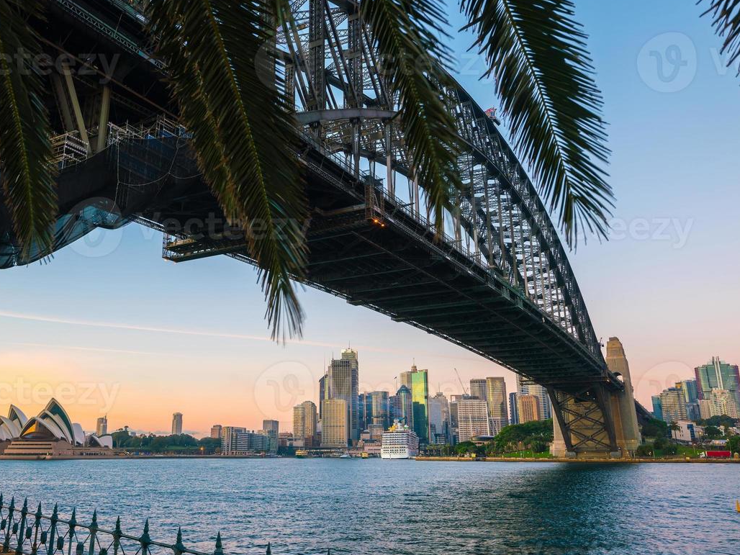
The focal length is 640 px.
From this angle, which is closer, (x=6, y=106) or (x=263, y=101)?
(x=263, y=101)

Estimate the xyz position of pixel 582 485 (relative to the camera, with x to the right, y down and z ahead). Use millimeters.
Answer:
(19891, 19452, 62285)

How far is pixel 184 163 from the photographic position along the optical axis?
67.5ft

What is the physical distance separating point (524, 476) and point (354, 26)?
62.6 meters

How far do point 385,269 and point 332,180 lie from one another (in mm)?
13484

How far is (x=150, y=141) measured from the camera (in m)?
20.6

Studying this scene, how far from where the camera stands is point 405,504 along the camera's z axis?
47748mm

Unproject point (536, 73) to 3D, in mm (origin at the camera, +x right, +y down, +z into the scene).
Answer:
(1028, -1264, 3973)

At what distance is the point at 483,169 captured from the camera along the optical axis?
6635 cm

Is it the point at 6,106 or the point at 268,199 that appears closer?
the point at 268,199

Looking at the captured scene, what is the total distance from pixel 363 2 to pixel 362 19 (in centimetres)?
13

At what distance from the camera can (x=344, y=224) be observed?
32.4 metres

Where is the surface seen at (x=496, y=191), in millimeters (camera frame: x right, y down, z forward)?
(13371, -9246, 68538)

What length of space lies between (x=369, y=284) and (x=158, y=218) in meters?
18.0

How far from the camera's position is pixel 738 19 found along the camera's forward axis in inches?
126

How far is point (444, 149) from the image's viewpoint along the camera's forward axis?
4080 millimetres

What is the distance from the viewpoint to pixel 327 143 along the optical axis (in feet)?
108

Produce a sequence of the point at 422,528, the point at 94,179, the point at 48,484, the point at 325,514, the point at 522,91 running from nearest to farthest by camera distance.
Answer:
the point at 522,91 < the point at 94,179 < the point at 422,528 < the point at 325,514 < the point at 48,484

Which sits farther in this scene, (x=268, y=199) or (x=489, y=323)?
(x=489, y=323)

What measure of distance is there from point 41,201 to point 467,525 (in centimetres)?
3271

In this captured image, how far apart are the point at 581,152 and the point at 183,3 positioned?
2.71 metres

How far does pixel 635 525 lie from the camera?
115 ft

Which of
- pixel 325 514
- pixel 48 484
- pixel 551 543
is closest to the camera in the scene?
pixel 551 543
